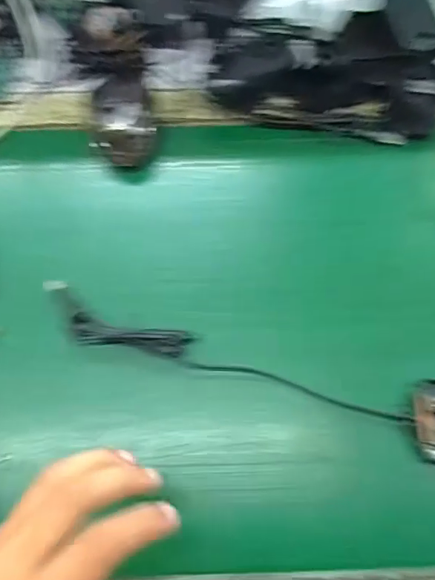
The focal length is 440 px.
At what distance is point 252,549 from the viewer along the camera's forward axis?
0.401 metres

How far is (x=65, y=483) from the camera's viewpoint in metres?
0.217

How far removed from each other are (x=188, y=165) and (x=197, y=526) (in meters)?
0.358

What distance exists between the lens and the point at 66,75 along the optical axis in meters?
0.481

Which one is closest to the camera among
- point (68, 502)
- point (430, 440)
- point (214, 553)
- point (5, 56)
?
point (68, 502)

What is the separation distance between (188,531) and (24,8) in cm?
54.7

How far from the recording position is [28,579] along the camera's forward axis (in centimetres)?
18.5

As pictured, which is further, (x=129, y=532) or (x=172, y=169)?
(x=172, y=169)

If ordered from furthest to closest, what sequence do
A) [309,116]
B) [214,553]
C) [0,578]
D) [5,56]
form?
[5,56], [309,116], [214,553], [0,578]

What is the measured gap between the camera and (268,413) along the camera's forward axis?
34.1 centimetres

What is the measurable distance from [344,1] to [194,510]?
52.3 centimetres

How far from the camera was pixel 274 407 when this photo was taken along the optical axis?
340 mm

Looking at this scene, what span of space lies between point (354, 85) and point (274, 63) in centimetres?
9.4

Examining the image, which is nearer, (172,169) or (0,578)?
(0,578)

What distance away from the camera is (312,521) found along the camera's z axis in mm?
392

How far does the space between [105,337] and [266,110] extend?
0.286 metres

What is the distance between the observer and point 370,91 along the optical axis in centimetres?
47.2

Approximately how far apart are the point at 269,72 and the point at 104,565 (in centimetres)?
43.5

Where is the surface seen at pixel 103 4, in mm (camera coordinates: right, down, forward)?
(-129, -323, 499)

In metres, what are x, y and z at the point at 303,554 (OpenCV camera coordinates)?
(0.077, 0.236, 0.394)

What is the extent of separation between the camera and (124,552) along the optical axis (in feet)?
0.661

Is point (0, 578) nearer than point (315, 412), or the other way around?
point (0, 578)

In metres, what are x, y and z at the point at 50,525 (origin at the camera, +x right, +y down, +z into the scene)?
(-0.076, 0.108, 0.202)
